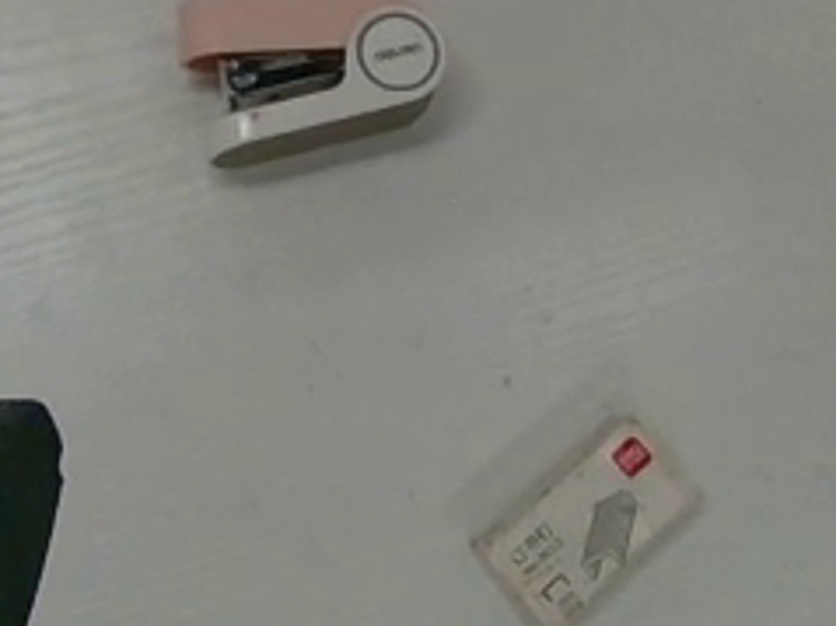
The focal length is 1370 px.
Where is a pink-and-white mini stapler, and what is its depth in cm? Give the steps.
Pixel: (309, 68)
Edge pixels: (215, 83), (432, 27)
Span in pixels = sqrt((432 - 215)^2 + (83 - 27)^2) = 224 px
True span: about 5.7 cm
Depth = focal length * true span / span in pixels = 1370 * 5.7 / 224 = 34.9 cm
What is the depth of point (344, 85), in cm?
34.3
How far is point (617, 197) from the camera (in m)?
0.380
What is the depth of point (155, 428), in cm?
34.5
